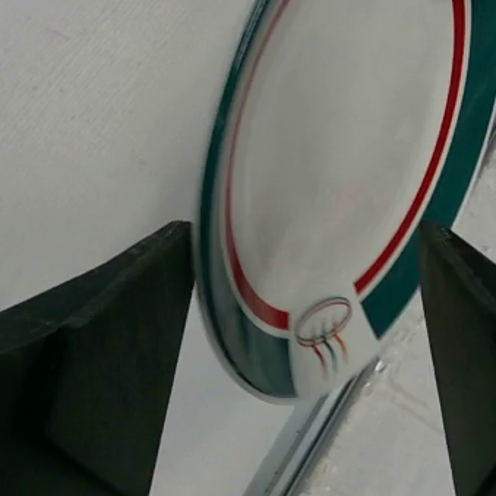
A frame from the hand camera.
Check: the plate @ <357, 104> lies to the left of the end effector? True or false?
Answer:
False
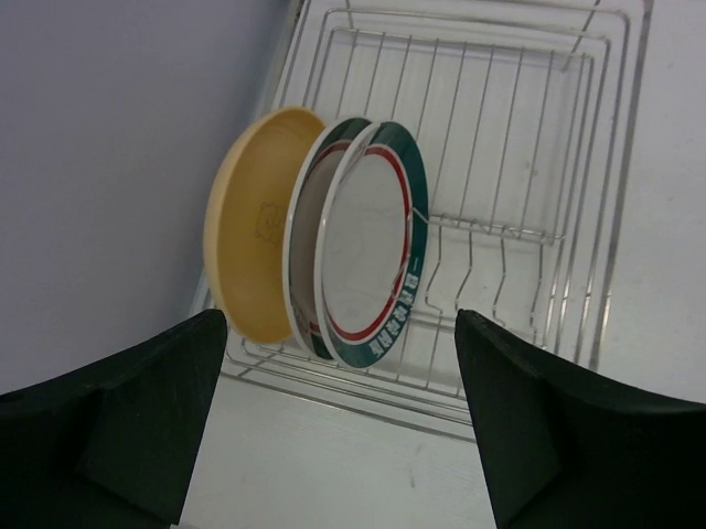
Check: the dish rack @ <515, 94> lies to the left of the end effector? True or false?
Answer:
False
